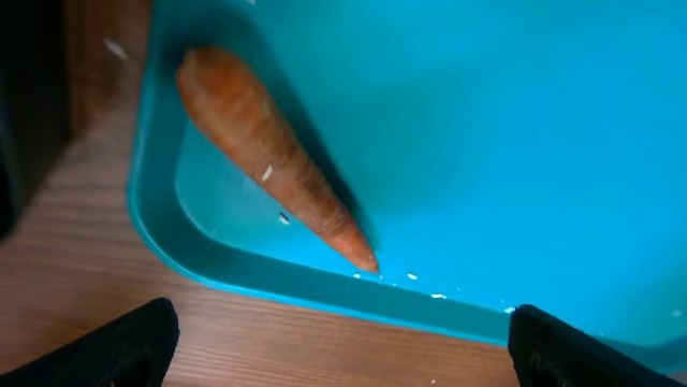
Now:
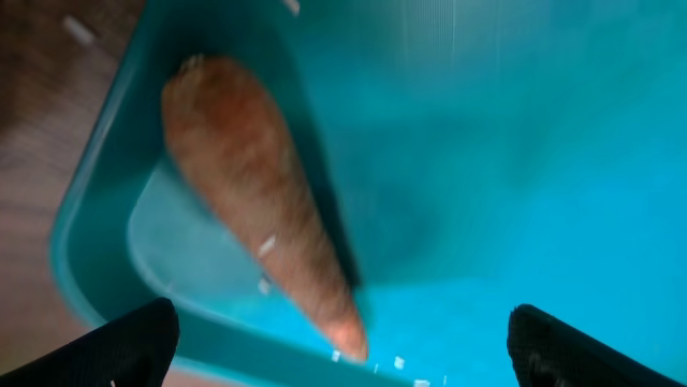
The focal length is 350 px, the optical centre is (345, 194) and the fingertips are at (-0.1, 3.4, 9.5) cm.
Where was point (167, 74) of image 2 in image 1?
[176, 66]
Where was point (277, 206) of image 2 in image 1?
[267, 143]
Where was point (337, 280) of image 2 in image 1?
[332, 200]
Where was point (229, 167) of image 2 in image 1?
[225, 119]
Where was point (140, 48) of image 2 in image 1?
[155, 54]
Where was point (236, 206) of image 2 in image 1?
[237, 148]
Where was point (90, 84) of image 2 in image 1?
[130, 87]
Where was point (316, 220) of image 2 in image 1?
[302, 152]
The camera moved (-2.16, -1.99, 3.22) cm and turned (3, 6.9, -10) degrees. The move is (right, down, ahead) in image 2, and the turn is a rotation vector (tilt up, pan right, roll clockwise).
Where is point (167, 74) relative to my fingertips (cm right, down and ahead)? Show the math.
Match in image 1: (176, 66)
Lens distortion: small
With the camera's turn undone = (176, 66) rotated by (-3, -6.9, 10) degrees = (150, 47)
Disparity in y = 47 - 74 = -27 px
Pixels from centre = 47 - 194 = -147 px
Depth = (focal length × move down - pixels from centre × move ahead) / disparity = (350 × (-1.99) - (-147) × 3.22) / (-27) = (-696.5 - (-473.34)) / (-27) = -223.16 / (-27) = 8.3 cm
Right of the camera = (x - centre x) × depth / focal length = (167 - 345) × 8.3 / 350 = -4.2 cm
Down from the camera = (y - centre y) × depth / focal length = (74 - 194) × 8.3 / 350 = -2.8 cm
Offset = (right, down, depth) - fingertips = (-4.2, -2.8, 8.3) - (-0.1, 3.4, 9.5) = (-4.1, -6.2, -1.2) cm
Is that point where the fingertips would close? no
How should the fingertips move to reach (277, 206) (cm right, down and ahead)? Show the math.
Match in image 1: (267, 143)
Lens distortion: small
With the camera's turn undone = (267, 143) rotated by (-3, -6.9, 10) degrees = (231, 143)
Disparity in y = 143 - 206 = -63 px
Pixels from centre = 143 - 194 = -51 px
Depth = (focal length × move down - pixels from centre × move ahead) / disparity = (350 × (-1.99) - (-51) × 3.22) / (-63) = (-696.5 - (-164.22)) / (-63) = -532.28 / (-63) = 8.4 cm
Right of the camera = (x - centre x) × depth / focal length = (277 - 345) × 8.4 / 350 = -1.6 cm
Down from the camera = (y - centre y) × depth / focal length = (206 - 194) × 8.4 / 350 = 0.3 cm
Offset = (right, down, depth) - fingertips = (-1.6, 0.3, 8.4) - (-0.1, 3.4, 9.5) = (-1.5, -3.1, -1.1) cm
Is that point where the fingertips would close? no
